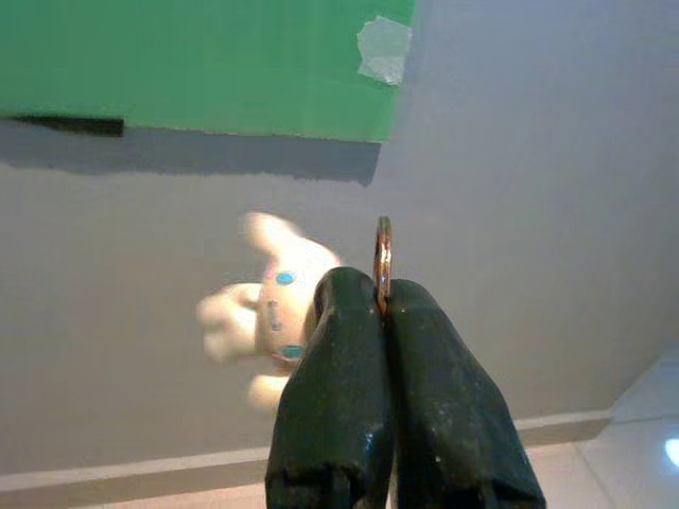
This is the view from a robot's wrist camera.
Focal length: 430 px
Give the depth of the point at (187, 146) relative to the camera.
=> 14.3 in.
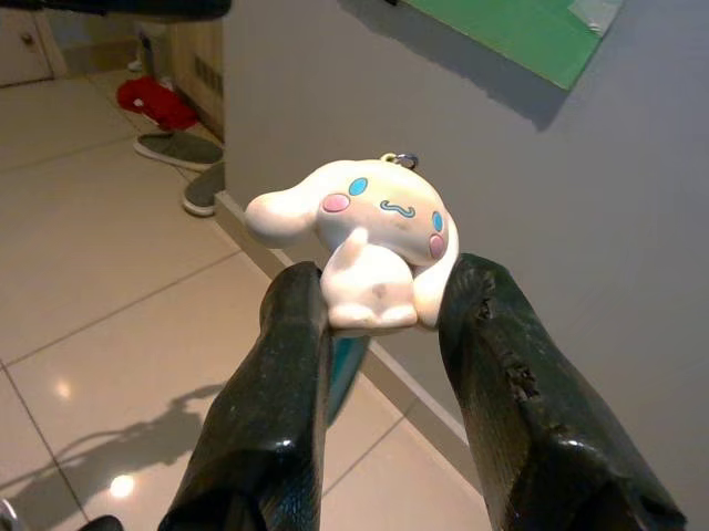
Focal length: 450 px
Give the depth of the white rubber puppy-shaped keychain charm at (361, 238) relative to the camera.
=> 3.6 in.
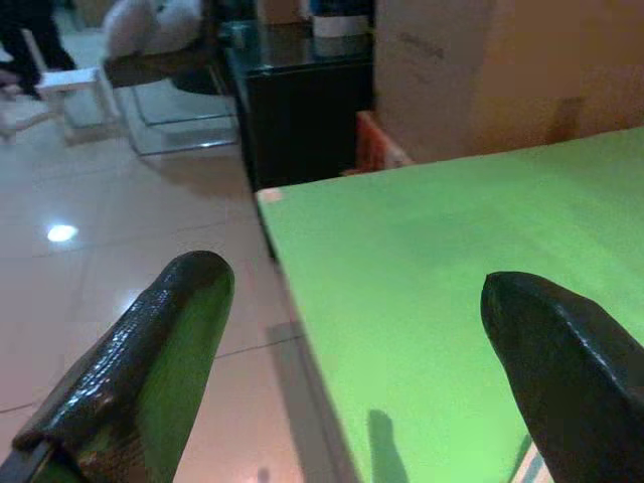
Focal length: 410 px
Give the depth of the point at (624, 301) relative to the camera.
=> 12.1 in.
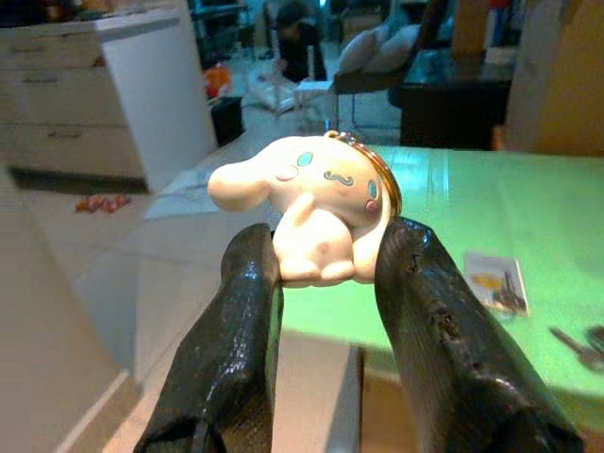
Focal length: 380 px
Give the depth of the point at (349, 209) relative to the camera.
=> 3.9 in.
